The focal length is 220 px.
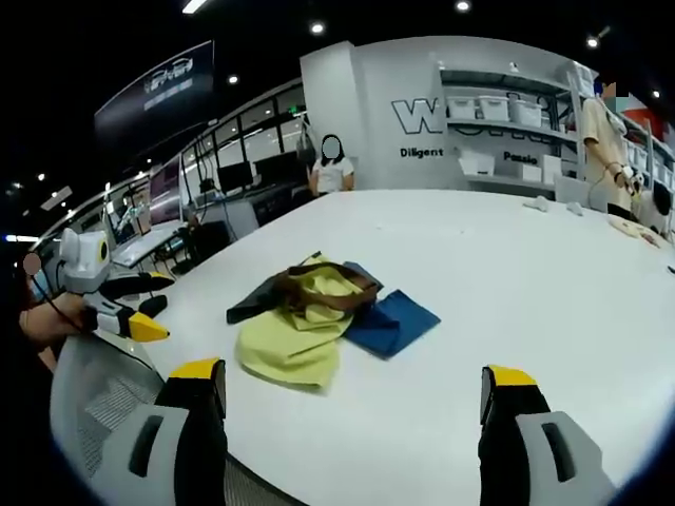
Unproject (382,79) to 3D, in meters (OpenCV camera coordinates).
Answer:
(0.398, -2.270, 2.016)

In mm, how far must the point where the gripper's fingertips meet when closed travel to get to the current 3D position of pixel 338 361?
131

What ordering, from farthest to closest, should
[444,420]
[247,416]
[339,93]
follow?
[339,93] → [247,416] → [444,420]

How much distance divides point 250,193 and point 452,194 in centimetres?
211.5

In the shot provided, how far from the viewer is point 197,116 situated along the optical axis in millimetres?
3064

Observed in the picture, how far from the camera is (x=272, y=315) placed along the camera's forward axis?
0.301 metres

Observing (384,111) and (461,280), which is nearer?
(461,280)

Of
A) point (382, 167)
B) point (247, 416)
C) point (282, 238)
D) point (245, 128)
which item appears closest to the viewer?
point (247, 416)

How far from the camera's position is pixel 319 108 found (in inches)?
87.76

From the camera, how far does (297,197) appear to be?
2336 mm

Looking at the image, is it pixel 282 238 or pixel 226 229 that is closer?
pixel 282 238

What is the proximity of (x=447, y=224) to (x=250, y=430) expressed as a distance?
25.10 inches

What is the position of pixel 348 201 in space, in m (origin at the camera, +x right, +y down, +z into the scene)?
(-0.006, -0.281, 0.976)

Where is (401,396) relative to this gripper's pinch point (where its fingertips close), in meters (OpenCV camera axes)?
(0.040, 0.078, 0.063)

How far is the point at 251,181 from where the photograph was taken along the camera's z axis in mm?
2782

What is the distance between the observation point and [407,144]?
2.356 m

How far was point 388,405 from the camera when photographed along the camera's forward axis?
18.4 centimetres

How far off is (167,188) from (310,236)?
1.871ft

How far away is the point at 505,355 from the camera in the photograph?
0.653 feet

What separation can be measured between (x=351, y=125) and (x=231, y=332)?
8.474 ft

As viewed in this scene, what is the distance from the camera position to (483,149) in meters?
2.003

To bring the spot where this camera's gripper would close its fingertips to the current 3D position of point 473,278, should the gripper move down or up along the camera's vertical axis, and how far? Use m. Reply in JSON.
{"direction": "up", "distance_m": 0.030}

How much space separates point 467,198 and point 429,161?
1850 mm

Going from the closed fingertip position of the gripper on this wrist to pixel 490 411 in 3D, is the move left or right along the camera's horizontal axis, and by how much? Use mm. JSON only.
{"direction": "right", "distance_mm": 39}

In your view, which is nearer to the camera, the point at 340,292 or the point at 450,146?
the point at 340,292

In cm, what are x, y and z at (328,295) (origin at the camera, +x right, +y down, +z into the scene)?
(-2.6, 3.9, 27.5)

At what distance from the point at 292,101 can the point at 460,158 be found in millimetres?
2846
